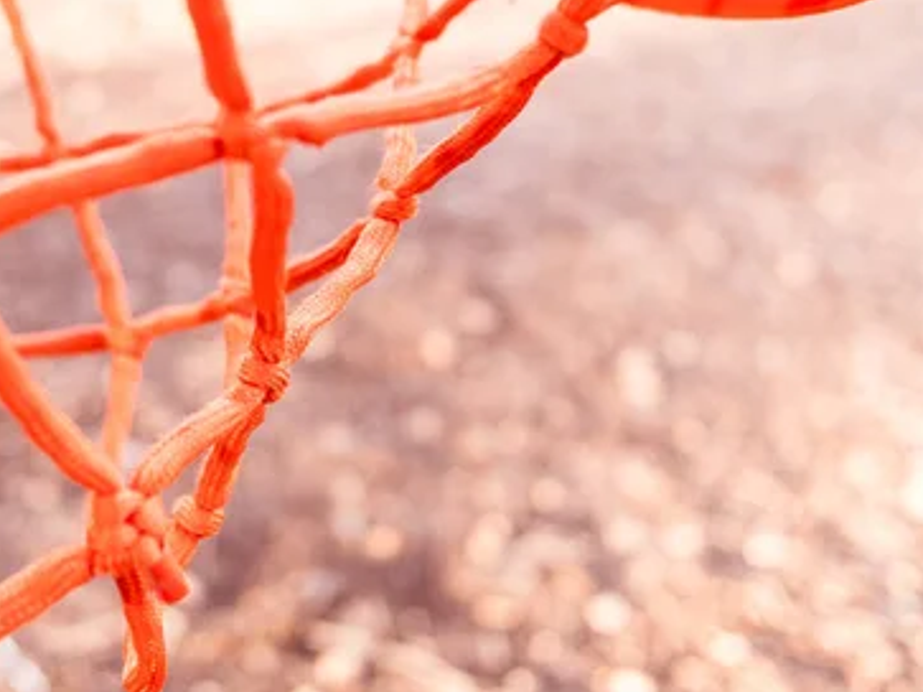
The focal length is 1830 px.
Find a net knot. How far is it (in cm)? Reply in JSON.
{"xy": [136, 543], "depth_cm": 41.7}
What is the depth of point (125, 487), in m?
0.421
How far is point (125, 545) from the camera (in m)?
0.416
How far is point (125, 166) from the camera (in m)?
0.391
